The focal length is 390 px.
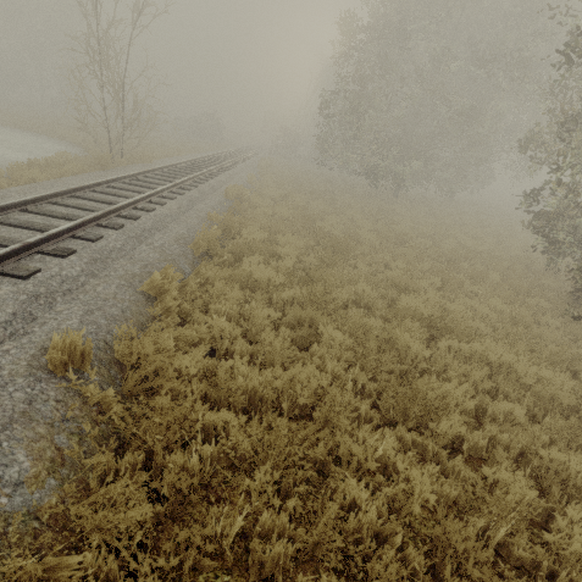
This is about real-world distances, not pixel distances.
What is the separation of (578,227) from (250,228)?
9.78 meters

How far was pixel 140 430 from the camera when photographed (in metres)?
3.53

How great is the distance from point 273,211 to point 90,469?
39.4 feet

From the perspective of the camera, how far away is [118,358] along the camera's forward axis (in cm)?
450

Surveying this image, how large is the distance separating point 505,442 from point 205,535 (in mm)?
3709

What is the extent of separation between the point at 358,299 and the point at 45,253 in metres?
5.89

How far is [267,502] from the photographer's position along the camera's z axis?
3586 mm

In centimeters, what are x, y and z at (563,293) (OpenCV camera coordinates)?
(801, 10, 1193)

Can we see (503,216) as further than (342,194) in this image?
Yes

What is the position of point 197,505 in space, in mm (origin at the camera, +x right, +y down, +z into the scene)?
(-848, 1932, 3391)

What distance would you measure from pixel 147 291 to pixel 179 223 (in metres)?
4.32

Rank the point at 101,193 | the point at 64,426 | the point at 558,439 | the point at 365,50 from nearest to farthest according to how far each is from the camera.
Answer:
the point at 64,426 < the point at 558,439 < the point at 101,193 < the point at 365,50

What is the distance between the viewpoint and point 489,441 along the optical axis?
196 inches

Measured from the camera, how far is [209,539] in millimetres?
3066

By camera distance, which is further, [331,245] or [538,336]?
[331,245]

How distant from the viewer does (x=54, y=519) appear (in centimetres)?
283

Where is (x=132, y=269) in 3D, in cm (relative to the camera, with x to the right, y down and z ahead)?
(-274, -37, 663)

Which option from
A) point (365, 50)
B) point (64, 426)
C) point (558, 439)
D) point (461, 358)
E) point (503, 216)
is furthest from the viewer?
point (503, 216)

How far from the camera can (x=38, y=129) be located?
26.0 meters

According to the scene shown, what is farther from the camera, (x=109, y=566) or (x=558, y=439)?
(x=558, y=439)

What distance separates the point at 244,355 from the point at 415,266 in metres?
7.23

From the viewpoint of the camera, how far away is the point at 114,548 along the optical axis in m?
2.64

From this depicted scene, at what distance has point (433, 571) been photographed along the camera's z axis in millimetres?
3311
